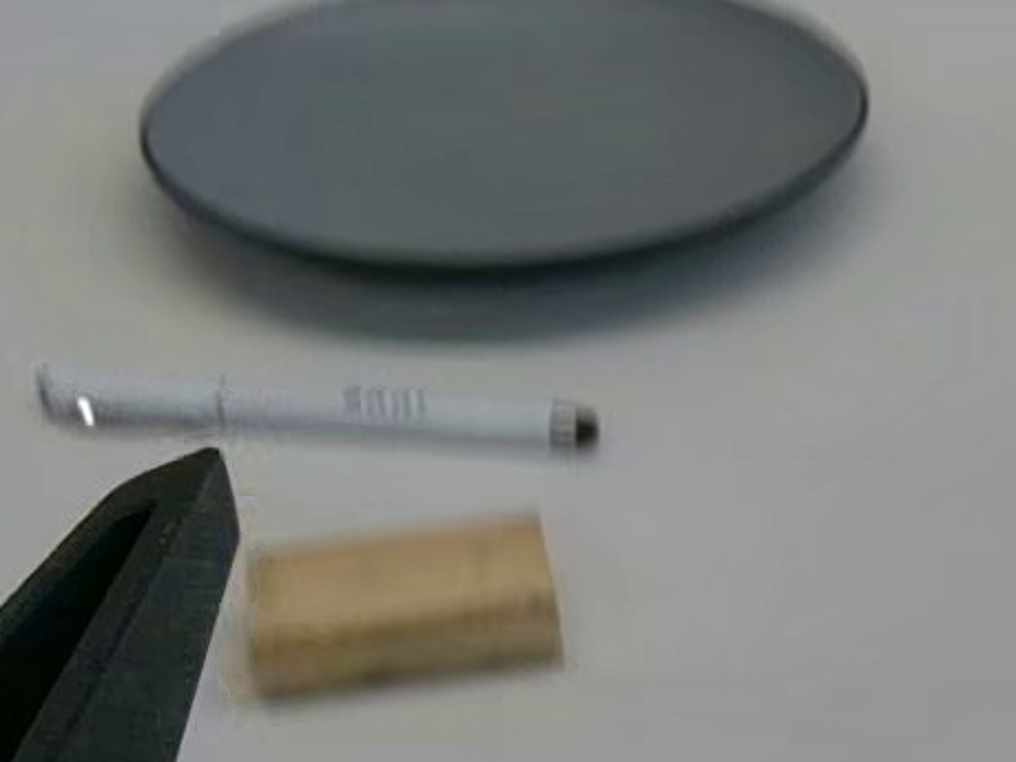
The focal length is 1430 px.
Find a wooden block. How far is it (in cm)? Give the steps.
Pixel: (423, 601)
Edges: (250, 624), (551, 587)
Size in the image = √((551 − 250)² + (624 − 587)²) = 303 px
True size ≈ 5.5 cm
Depth = focal length × true size / size in the image = 1430 × 5.5 / 303 = 26.0 cm
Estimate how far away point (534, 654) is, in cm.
27.0
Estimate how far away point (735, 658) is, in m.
0.271
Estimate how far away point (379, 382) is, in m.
0.350
